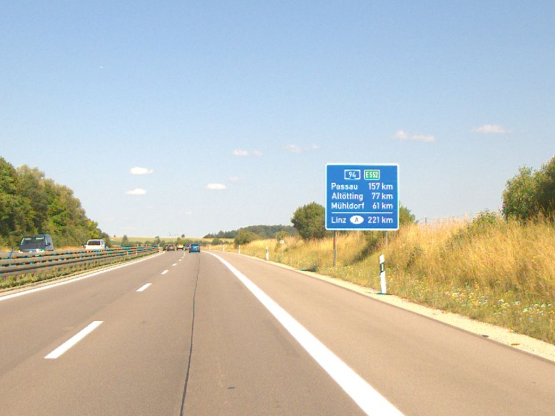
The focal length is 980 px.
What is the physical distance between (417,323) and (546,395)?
25.0 ft

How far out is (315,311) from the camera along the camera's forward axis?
66.7 ft

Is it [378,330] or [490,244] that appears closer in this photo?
[378,330]

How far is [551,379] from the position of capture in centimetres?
1074

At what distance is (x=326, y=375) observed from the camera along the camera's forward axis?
10705mm

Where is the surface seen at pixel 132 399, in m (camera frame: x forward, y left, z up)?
(9.15, 1.37, -1.73)

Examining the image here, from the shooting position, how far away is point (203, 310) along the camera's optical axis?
20522 mm

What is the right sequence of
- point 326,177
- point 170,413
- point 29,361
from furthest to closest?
1. point 326,177
2. point 29,361
3. point 170,413

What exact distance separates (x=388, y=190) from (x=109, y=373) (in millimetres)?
36864

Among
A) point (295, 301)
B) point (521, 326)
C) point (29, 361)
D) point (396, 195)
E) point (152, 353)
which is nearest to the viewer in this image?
point (29, 361)

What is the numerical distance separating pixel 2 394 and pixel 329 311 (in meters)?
11.2

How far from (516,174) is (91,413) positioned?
2813cm

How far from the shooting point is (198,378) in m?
10.8

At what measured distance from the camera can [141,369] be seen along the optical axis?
11.4 metres

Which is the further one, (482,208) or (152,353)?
(482,208)

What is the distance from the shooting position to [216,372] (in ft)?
36.7

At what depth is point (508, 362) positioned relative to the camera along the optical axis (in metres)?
12.2

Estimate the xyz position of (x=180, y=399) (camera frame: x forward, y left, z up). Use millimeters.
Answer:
(9276, 928, -1748)

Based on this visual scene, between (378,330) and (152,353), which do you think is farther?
(378,330)

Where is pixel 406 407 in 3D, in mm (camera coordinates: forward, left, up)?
(8978, -1177, -1743)

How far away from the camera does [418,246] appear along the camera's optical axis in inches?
1462

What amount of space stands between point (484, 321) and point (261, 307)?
533 centimetres

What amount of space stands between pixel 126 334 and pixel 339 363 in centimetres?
478
